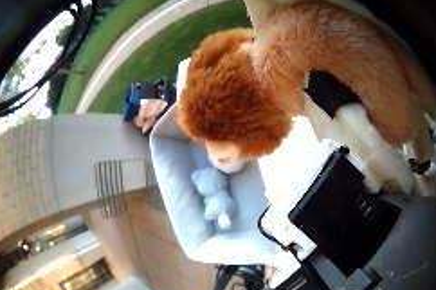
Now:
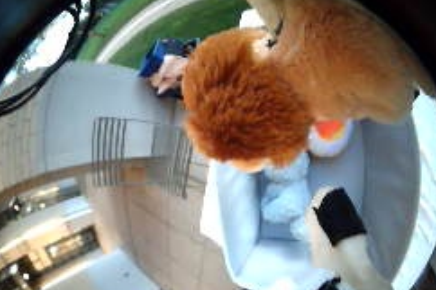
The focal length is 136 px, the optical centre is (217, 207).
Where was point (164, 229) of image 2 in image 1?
[172, 250]
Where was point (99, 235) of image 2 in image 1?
[111, 265]
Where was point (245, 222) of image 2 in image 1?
[194, 222]
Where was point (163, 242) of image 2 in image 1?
[171, 261]
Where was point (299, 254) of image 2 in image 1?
[235, 238]
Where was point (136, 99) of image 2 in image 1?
[125, 141]
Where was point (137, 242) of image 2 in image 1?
[148, 266]
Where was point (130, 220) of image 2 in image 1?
[139, 246]
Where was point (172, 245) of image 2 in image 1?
[180, 263]
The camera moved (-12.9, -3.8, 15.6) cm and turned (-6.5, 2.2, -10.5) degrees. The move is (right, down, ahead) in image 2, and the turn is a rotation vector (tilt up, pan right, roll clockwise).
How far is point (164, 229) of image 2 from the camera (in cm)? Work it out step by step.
Match in image 1: (172, 250)
Lens distortion: small
Corrected for the turn = (172, 250) rotated by (6.5, -2.2, 10.5) degrees = (162, 225)
Disparity in y = 225 - 229 = -4 px, too small to triangulate
Depth ≈ 187.5 cm
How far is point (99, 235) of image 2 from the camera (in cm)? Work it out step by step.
Match in image 1: (111, 265)
Lens distortion: too large to triangulate
Depth ≈ 395.9 cm
